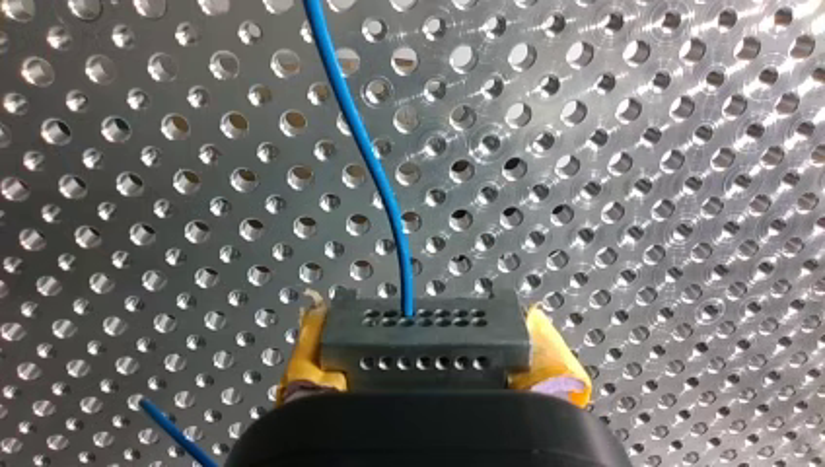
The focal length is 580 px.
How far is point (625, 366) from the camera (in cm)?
27.0
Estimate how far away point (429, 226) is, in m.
0.229
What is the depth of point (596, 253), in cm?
24.1
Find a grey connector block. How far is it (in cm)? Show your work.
Location: (454, 347)
Edge pixels: (322, 340), (528, 340)
Size in the image = 528 - 322 = 206 px
True size ≈ 4.1 cm
Distance = focal length × true size / size in the image = 580 × 4.1 / 206 = 11.5 cm
